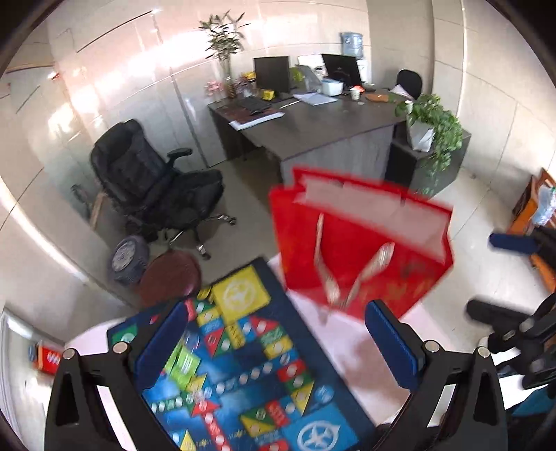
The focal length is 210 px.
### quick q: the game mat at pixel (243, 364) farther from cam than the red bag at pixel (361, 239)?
Yep.

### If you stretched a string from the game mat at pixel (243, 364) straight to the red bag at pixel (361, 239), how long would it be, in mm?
About 368 millimeters.

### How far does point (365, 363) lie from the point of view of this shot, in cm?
About 37.3 centimeters.

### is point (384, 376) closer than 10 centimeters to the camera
Nope.

